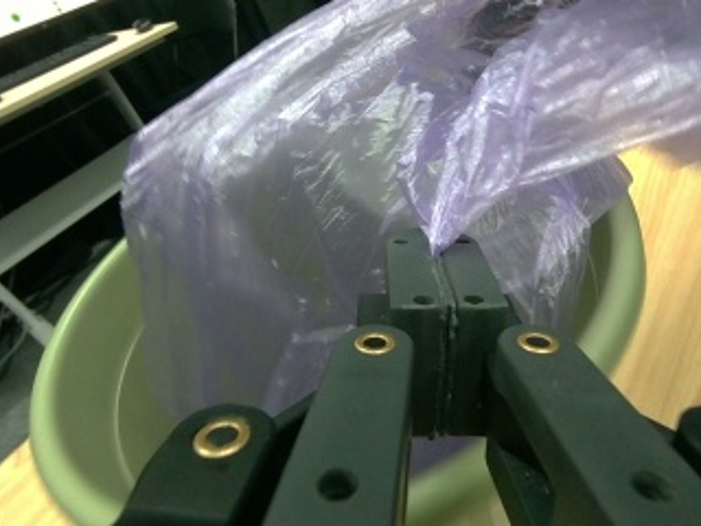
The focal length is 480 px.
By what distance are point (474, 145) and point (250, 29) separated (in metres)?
1.95

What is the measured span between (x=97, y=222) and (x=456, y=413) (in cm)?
231.3

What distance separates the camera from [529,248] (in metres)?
0.11

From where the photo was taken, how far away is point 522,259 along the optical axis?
0.11m

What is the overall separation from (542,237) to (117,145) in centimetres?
219.7

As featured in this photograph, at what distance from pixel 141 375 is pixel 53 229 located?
1.88 meters

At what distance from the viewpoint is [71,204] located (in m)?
1.86

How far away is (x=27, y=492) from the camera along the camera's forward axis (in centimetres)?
40.1

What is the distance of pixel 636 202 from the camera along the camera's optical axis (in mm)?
423

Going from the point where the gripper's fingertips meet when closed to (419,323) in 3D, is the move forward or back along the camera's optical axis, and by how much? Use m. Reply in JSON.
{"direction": "back", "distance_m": 0.028}

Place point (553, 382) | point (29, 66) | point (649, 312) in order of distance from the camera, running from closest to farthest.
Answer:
point (553, 382)
point (649, 312)
point (29, 66)

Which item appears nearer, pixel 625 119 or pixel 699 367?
pixel 625 119

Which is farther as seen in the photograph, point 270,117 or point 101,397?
point 101,397

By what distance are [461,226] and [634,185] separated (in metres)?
0.42

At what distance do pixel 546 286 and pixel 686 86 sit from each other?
0.251ft

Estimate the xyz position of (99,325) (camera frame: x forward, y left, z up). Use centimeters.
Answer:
(20.8, 10.4, -2.6)

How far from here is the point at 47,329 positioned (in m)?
1.75

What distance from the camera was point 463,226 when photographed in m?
0.11

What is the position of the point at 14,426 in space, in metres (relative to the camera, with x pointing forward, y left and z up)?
(1.477, 0.985, -0.481)

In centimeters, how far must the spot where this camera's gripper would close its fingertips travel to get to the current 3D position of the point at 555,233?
3.2

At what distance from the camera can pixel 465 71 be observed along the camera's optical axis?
145mm

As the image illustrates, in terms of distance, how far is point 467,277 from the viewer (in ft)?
0.30

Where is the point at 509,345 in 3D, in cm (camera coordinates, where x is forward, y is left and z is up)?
(7.2, -2.5, -1.3)

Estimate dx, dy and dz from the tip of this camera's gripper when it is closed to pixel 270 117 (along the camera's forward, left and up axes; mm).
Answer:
(26, 42, 43)

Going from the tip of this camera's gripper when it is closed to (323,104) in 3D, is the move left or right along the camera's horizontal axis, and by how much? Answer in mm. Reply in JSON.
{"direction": "left", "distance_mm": 27}

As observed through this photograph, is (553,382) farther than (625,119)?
No

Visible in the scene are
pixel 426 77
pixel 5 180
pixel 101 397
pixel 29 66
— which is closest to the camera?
pixel 426 77
